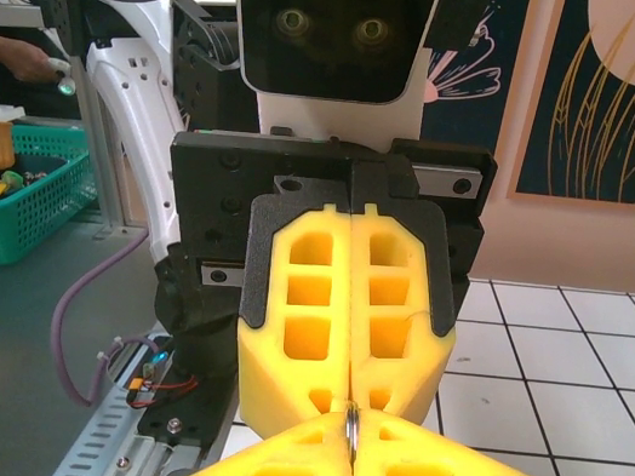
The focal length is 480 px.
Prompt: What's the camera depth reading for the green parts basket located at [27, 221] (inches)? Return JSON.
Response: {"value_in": 26.3}

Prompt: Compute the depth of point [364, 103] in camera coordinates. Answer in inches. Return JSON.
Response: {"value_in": 5.4}

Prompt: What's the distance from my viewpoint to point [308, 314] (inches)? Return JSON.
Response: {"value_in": 4.2}

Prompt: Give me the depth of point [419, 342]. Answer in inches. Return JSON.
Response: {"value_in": 4.2}

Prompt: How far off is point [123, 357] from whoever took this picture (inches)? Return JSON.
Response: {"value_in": 20.5}

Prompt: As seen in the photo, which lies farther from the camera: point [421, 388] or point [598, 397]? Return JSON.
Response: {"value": "point [598, 397]"}

